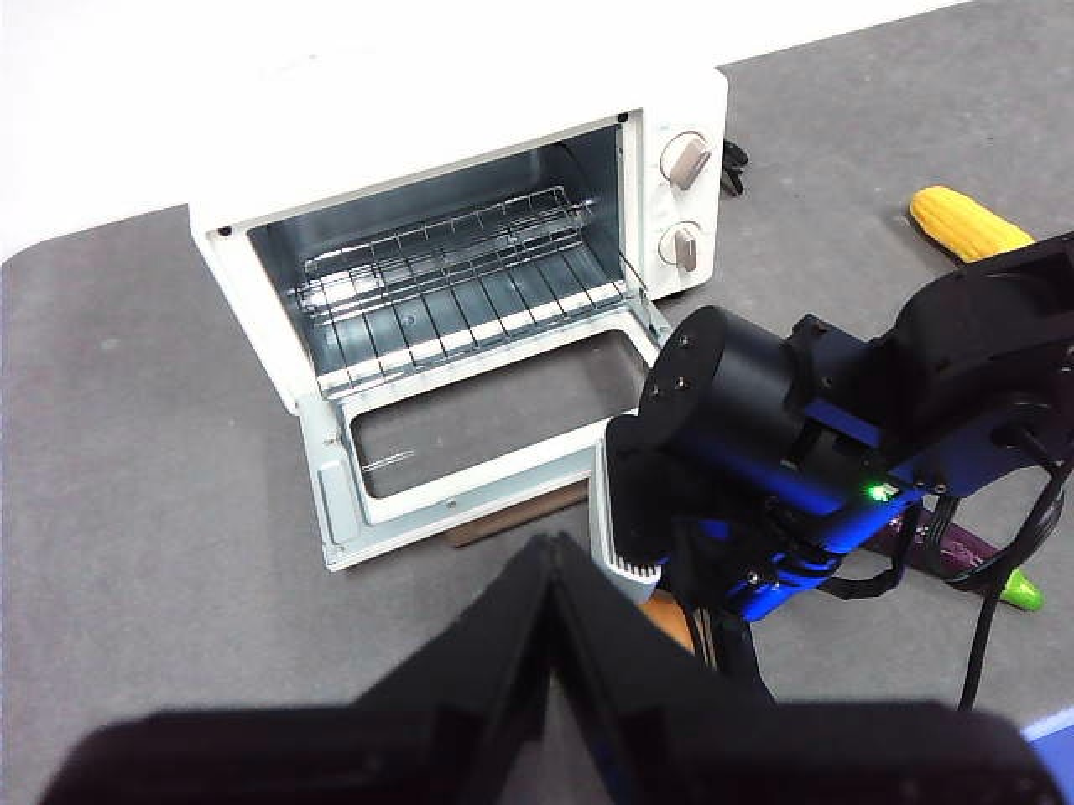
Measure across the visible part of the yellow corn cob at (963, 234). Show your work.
Physical size ≈ 4.2 cm
Edges: (953, 250), (981, 206)
Apparent size = √((981 − 953)² + (250 − 206)²) = 52 px
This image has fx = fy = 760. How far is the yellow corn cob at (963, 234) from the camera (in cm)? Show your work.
Distance = focal length × physical size ÷ apparent size = 760 × 4.2 ÷ 52 = 61.4 cm
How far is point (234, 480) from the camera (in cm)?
58.4
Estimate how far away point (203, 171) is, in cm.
49.2
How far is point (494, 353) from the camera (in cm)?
59.1
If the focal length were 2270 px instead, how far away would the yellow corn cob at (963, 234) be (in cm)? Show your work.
Distance = focal length × physical size ÷ apparent size = 2270 × 4.2 ÷ 52 = 183.3 cm
